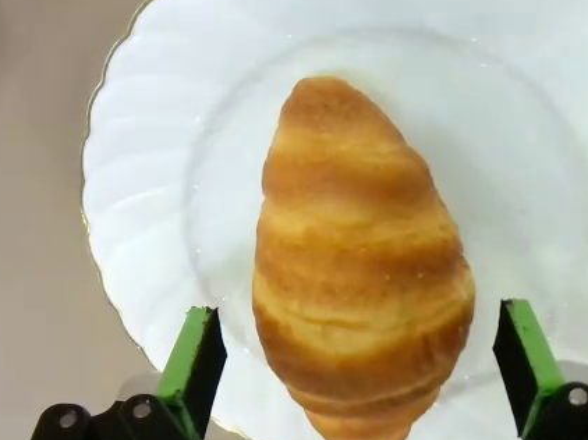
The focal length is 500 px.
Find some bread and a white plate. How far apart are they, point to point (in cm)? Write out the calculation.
Bread: at (365, 290), depth ≈ 13.1 cm
White plate: at (513, 70), depth ≈ 13.9 cm
Difference across the image ≈ 7.6 cm
Depth difference = 13.9 - 13.1 = 0.8 cm
Distance = sqrt(difference across the image^2 + depth difference^2) = sqrt(7.6^2 + 0.8^2) = 7.6 cm
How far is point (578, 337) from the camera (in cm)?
16.7
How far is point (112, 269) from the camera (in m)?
0.18
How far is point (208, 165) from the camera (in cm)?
16.6
